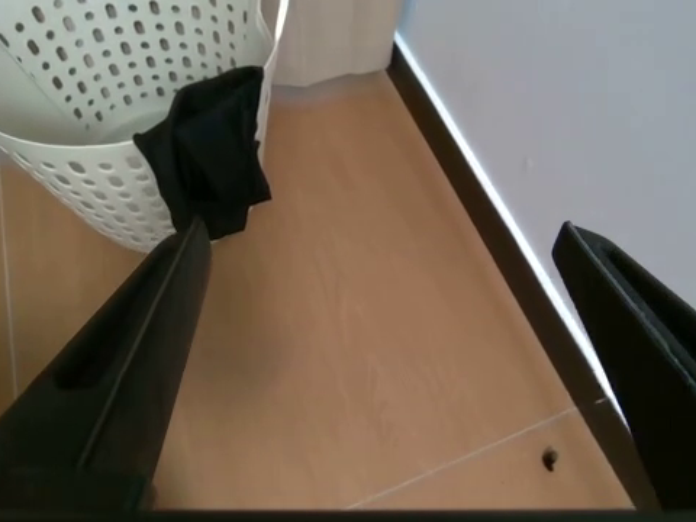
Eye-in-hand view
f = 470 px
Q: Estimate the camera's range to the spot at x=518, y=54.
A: Maybe 67.5 centimeters.
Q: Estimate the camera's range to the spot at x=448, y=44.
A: Maybe 83.0 centimeters.
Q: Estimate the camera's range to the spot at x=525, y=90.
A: Maybe 68.4 centimeters.
